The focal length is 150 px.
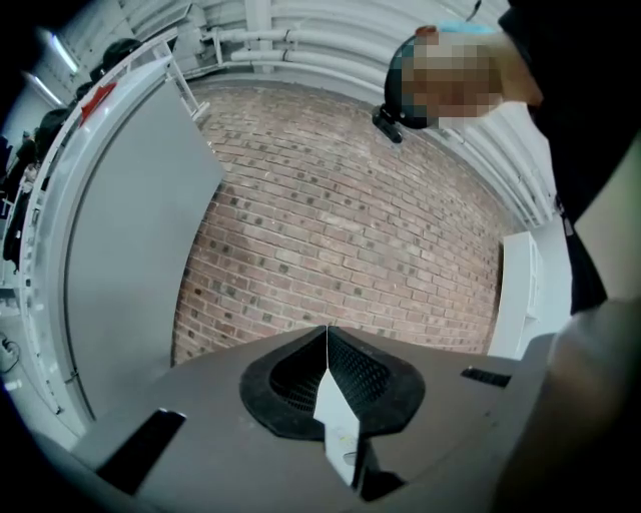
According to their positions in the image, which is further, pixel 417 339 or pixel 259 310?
pixel 417 339

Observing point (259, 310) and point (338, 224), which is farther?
point (338, 224)

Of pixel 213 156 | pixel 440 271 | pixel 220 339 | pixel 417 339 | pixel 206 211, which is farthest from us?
pixel 440 271

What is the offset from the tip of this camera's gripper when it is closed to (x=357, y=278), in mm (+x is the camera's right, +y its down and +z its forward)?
(151, 59, 578)

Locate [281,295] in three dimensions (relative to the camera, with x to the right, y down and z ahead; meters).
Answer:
(-0.180, 0.180, 0.636)

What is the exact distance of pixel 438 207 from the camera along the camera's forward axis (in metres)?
0.812

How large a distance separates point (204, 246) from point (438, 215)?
1317 mm

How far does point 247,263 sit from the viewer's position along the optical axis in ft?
2.070

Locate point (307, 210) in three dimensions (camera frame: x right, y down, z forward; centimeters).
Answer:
(-7.1, -20.4, 69.3)

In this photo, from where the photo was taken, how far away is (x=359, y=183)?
0.747 m

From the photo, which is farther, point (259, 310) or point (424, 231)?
point (424, 231)

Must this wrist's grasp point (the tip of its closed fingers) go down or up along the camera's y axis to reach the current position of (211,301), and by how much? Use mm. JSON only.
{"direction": "down", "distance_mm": 164}

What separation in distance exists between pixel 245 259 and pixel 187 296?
361mm

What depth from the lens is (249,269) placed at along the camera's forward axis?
2.065ft

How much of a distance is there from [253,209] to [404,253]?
2.567 feet

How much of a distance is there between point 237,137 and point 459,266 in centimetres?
159.0

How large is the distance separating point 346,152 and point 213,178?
2.279ft

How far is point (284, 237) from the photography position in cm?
66.5

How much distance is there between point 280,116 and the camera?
0.741 metres

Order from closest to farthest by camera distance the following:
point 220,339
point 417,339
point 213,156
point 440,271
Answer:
point 213,156, point 220,339, point 417,339, point 440,271

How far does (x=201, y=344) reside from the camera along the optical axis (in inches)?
21.70

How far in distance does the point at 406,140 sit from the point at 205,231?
138.0 cm

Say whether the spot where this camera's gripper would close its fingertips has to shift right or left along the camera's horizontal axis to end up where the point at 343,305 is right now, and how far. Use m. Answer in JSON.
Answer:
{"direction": "right", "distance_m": 0.083}

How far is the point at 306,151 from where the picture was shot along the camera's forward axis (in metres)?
0.730

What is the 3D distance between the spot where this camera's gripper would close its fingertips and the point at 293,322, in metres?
0.591

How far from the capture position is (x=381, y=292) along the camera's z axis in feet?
2.284

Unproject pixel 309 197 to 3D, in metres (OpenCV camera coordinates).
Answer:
(-0.063, -0.271, 0.701)
